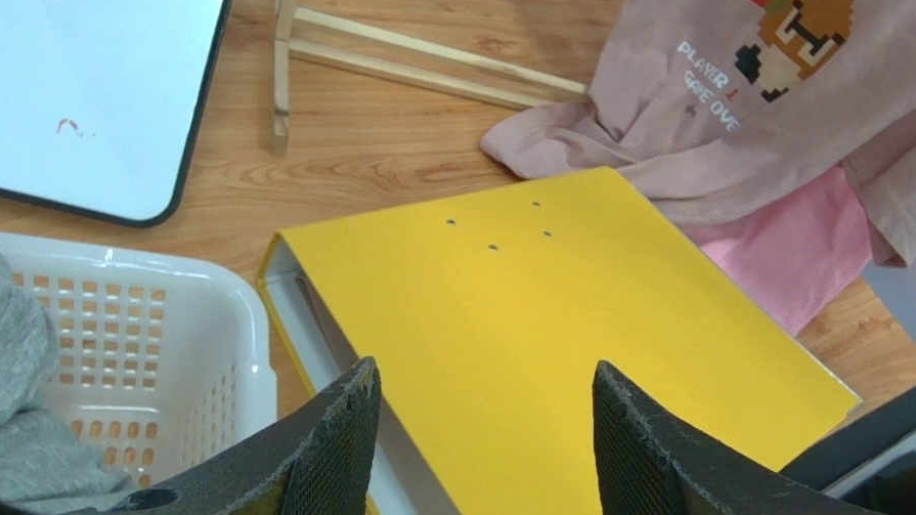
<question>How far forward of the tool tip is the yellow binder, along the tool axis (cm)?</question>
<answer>It's 21.3 centimetres.</answer>
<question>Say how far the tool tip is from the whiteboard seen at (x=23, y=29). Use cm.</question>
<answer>Roughly 42.9 centimetres.</answer>
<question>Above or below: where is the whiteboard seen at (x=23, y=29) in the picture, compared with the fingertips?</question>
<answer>In the picture, the whiteboard seen at (x=23, y=29) is above the fingertips.</answer>
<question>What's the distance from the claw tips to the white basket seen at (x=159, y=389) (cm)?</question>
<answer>It measures 30.2 centimetres.</answer>
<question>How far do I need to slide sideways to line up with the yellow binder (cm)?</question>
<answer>1.9 centimetres to the right, more or less.</answer>
